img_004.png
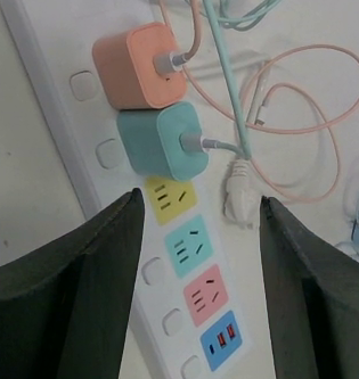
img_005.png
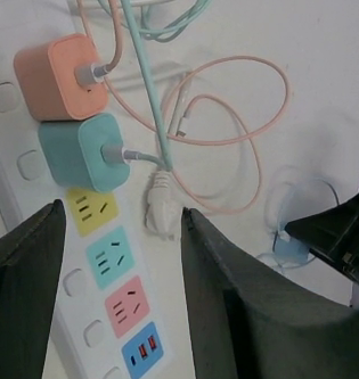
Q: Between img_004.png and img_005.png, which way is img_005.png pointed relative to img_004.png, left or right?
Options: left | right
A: right
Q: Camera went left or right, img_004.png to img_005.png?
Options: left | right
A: right
